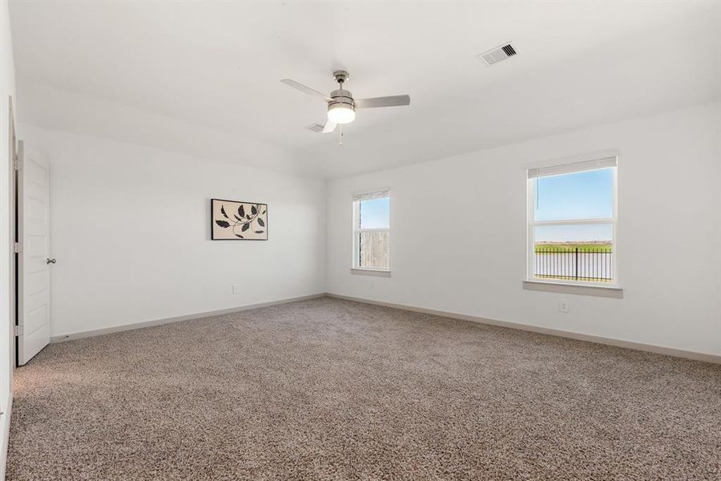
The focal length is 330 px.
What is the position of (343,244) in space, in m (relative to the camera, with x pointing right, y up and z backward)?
(-0.33, -0.08, -6.38)

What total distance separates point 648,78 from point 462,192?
2244mm

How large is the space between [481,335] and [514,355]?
68 centimetres

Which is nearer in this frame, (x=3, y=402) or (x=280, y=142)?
(x=3, y=402)

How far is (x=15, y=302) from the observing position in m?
3.12

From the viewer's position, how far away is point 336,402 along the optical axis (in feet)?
7.60

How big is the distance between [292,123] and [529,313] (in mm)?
3808

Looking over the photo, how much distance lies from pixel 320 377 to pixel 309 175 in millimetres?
4282

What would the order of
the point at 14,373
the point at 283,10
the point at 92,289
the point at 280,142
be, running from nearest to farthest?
the point at 283,10 < the point at 14,373 < the point at 92,289 < the point at 280,142

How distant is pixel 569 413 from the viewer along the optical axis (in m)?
2.16

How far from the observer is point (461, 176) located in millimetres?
4766

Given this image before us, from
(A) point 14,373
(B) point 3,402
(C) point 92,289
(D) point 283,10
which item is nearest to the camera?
(B) point 3,402

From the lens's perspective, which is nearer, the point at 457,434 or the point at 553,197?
the point at 457,434

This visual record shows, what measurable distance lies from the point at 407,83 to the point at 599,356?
3200 millimetres

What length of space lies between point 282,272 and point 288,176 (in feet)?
5.60

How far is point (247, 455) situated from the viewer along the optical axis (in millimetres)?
1744

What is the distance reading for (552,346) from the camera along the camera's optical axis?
3.52 m

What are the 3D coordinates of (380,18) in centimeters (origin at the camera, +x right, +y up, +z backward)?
(14, 153, -230)

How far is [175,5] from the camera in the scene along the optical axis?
7.13ft

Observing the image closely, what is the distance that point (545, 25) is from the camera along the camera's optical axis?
237 centimetres

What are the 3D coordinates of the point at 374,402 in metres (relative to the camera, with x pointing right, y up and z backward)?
(0.10, -1.12, -2.30)

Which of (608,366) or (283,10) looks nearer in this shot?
(283,10)

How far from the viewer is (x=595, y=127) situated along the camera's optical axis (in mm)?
3662
